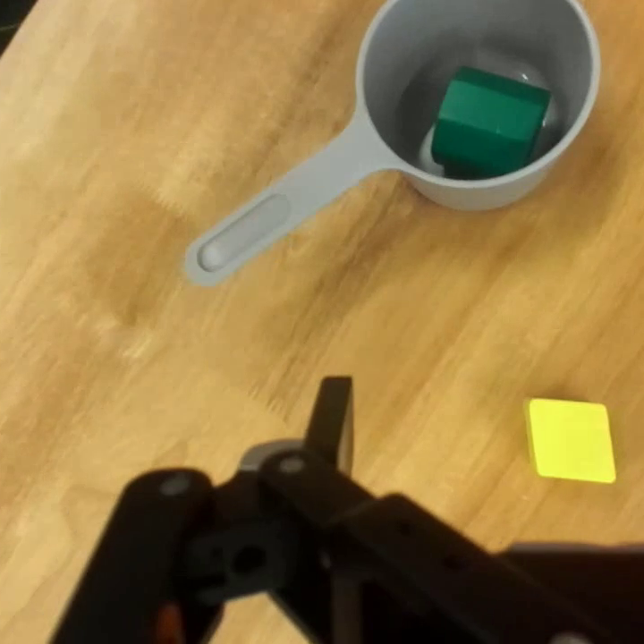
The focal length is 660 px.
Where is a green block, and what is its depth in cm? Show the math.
Position in the image: (491, 117)
Edges: (438, 114), (534, 143)
Size in pixels = √((534 − 438)² + (143 − 114)²) = 100 px
Real size ≈ 3.8 cm
Distance from the camera = focal length × real size ÷ size in pixels = 660 × 3.8 ÷ 100 = 25.1 cm
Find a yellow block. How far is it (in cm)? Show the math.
Position in the image: (570, 439)
Edges: (529, 440), (610, 440)
Size in pixels = 610 − 529 = 81 px
Real size ≈ 2.9 cm
Distance from the camera = focal length × real size ÷ size in pixels = 660 × 2.9 ÷ 81 = 23.6 cm
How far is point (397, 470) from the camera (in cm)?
28.2
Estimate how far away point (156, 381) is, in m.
0.300
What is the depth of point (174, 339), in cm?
30.1
